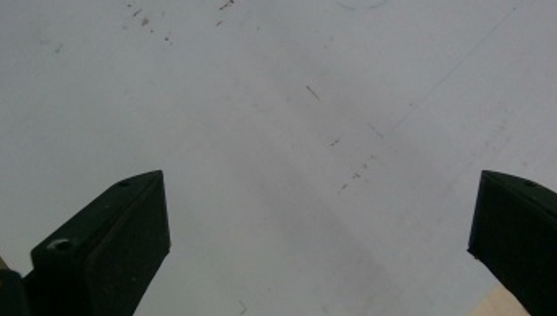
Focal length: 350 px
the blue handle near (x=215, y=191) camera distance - Can't see any blue handle
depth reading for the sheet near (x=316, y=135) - 251 mm
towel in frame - 0
